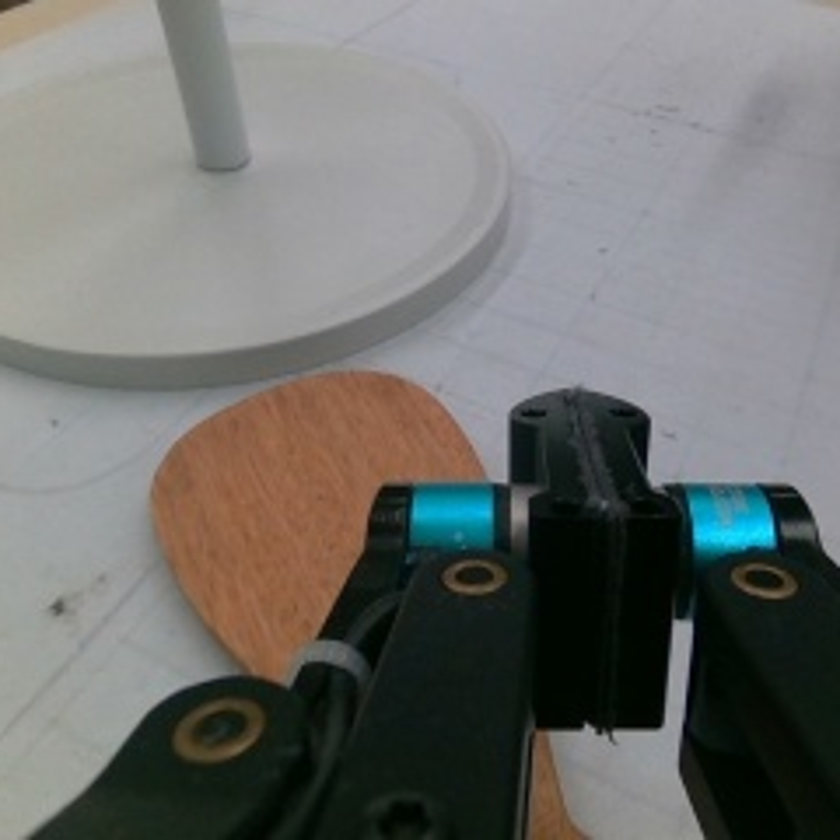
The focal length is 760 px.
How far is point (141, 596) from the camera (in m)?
0.17
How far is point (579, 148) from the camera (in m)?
0.32
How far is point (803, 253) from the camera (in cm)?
27.4
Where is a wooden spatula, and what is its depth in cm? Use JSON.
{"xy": [271, 477], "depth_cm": 18.3}
